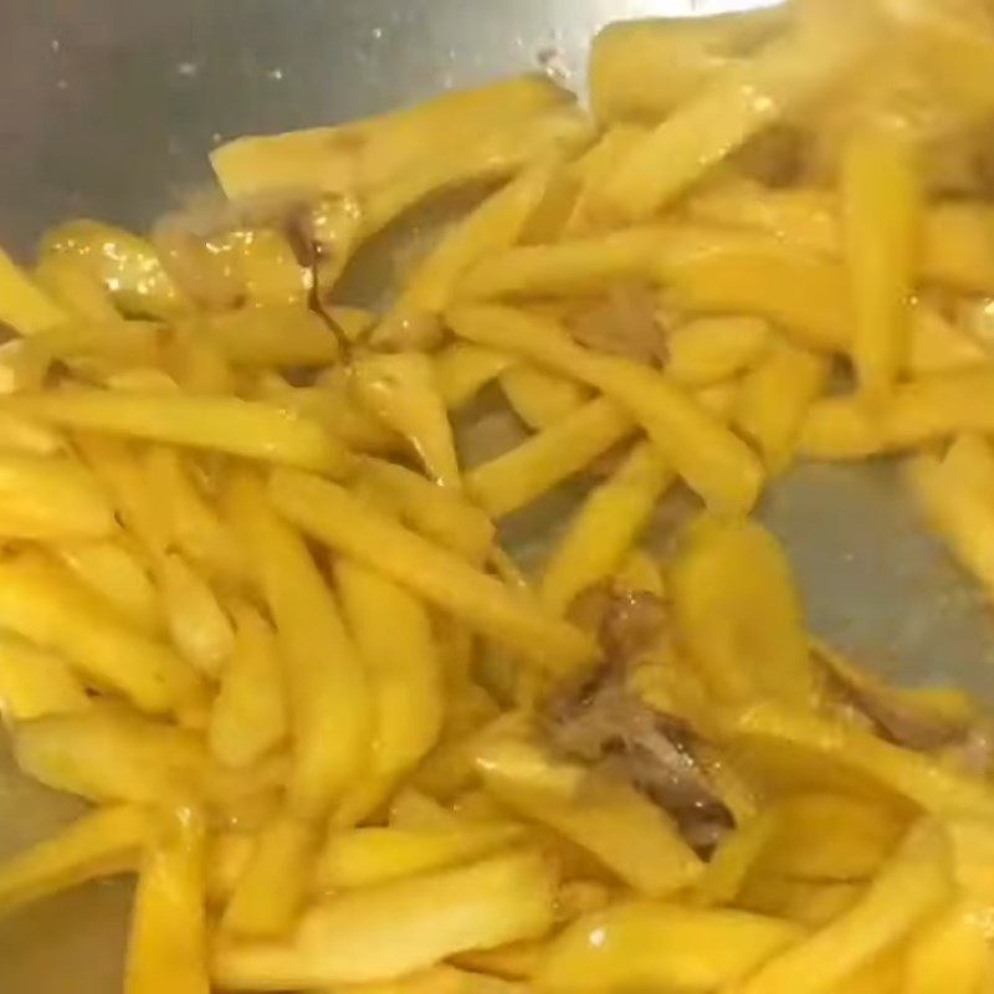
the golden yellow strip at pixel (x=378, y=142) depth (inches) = 18.0
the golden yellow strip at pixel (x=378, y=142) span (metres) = 0.048
